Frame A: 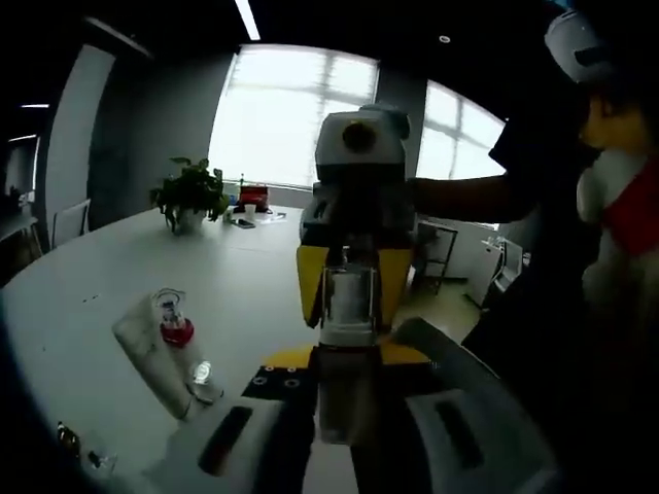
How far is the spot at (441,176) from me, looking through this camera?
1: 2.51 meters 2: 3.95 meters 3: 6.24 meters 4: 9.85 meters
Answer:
1
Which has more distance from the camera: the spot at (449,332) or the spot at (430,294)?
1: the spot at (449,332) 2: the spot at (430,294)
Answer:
2
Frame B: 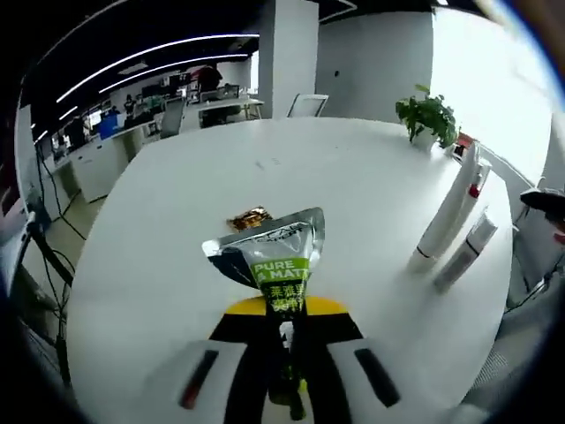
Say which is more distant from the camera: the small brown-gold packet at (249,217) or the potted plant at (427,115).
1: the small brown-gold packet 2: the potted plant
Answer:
2
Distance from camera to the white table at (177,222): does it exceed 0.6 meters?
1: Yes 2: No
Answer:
2
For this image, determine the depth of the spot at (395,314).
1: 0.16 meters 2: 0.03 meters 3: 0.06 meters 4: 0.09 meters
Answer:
1
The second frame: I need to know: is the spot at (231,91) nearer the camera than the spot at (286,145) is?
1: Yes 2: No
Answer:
2
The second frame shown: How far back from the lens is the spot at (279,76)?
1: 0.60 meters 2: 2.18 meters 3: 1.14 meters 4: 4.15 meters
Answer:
2
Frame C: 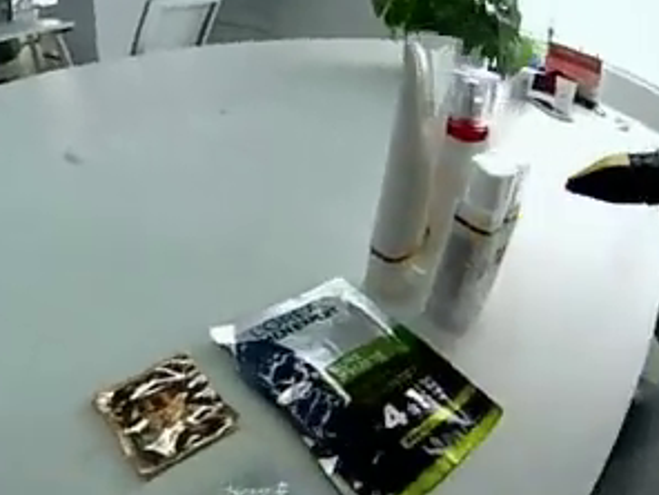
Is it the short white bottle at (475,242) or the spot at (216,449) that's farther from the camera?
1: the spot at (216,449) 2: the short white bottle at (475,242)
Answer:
2
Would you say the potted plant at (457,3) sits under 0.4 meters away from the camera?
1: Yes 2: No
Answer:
2
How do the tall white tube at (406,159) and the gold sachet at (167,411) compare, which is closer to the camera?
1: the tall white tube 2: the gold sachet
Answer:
2
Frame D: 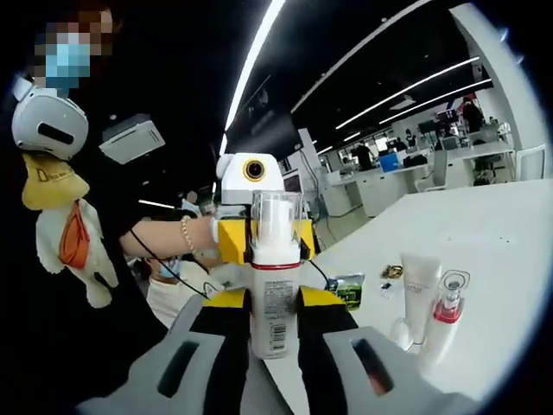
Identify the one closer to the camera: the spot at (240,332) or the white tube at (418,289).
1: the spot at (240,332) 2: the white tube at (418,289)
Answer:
1
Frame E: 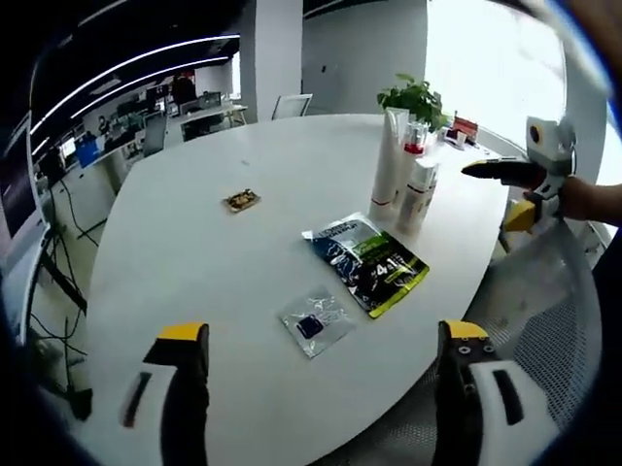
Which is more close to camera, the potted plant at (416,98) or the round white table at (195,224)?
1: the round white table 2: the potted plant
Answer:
1
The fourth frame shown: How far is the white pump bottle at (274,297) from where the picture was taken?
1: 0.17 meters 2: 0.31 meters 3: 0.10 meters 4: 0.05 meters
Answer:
3
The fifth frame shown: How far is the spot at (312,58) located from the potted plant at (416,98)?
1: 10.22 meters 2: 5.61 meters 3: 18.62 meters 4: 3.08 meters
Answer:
4
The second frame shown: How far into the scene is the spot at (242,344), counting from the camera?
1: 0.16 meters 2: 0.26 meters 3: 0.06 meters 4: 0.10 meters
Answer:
3
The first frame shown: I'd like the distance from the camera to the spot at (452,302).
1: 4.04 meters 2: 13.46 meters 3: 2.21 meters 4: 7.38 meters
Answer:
3
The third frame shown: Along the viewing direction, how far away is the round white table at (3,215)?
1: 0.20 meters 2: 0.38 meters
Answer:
2
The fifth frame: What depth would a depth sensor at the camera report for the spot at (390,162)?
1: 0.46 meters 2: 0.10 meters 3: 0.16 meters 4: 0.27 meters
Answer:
4
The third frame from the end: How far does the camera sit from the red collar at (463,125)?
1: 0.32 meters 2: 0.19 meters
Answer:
1
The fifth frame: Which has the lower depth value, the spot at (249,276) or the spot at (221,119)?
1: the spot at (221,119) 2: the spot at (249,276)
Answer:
2
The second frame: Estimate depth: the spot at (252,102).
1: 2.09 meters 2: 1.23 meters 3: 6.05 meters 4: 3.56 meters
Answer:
1
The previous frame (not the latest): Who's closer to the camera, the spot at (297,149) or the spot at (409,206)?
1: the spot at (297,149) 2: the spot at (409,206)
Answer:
1
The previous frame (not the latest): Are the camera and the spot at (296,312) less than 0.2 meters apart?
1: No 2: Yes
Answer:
2
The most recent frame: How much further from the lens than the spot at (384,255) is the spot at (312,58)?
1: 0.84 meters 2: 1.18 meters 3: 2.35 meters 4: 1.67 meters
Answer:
3
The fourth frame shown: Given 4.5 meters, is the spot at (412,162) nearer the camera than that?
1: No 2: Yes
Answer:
2
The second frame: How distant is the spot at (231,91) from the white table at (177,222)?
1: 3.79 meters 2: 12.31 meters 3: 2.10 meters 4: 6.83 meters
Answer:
1
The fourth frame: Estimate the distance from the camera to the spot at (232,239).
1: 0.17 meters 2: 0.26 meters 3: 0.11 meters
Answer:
3
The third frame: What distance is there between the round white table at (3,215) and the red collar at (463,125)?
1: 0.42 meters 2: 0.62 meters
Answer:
1
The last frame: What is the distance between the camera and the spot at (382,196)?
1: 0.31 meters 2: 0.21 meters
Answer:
1
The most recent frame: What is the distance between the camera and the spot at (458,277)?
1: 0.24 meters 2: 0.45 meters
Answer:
1
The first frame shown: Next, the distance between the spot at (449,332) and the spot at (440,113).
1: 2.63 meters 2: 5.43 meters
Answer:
1
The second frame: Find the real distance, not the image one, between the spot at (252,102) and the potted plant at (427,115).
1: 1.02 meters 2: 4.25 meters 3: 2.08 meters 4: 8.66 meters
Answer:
3
